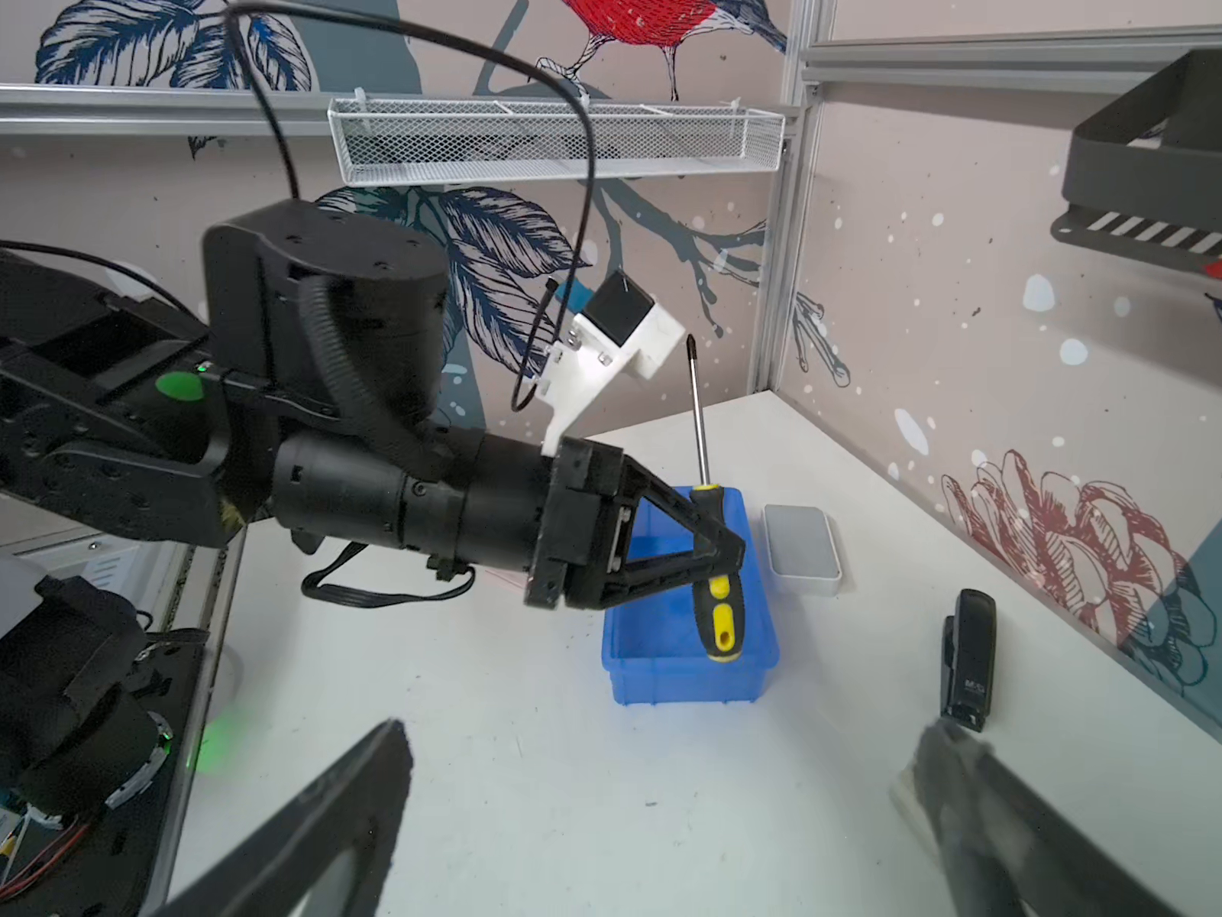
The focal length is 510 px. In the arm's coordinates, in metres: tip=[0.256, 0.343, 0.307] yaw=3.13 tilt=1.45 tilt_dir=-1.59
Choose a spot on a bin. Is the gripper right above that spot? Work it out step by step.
Bin: at (683, 688)
Going straight down, the gripper lands: below the picture
Offset right in the picture ≈ 0.030 m
Offset up in the picture ≈ 0.191 m
Picture right, in the arm's axes = (cos(yaw), sin(yaw)) = (cos(3.13), sin(3.13)) = (-1.000, 0.012)
Picture up, in the arm's axes = (-sin(yaw), cos(yaw)) = (-0.012, -1.000)
Move = offset right × picture right + offset up × picture up = 0.030 × (-1.000, 0.012) + 0.191 × (-0.012, -1.000) = (-0.032, -0.191) m
New position = tip + move = (0.256, 0.343) + (-0.032, -0.191) = (0.224, 0.152) m
Distance to move = √((-0.032)² + (-0.191)²) = 0.194 m
Lined up (within 0.02 m)? 0.194 ≥ 0.02, so no
